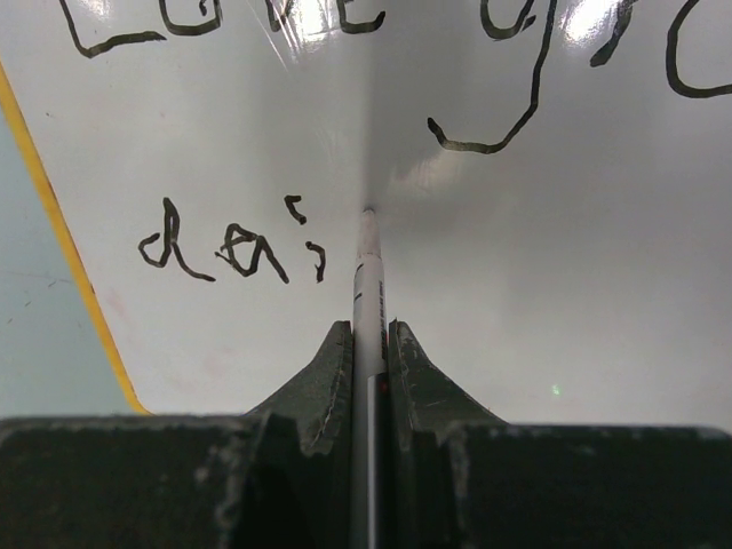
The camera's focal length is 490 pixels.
Q: Which is closer: pixel (93, 340), pixel (177, 72)?
A: Pixel (177, 72).
Q: Quick check: how far is pixel (93, 340) from pixel (153, 399) (millimeters)?
A: About 82 millimetres.
Q: What's the length of the vector from pixel (177, 72) to pixel (165, 320) (millimeters)?
A: About 117 millimetres.
Q: How far from the camera would you say pixel (518, 358) is (millimeters)?
A: About 233 millimetres.
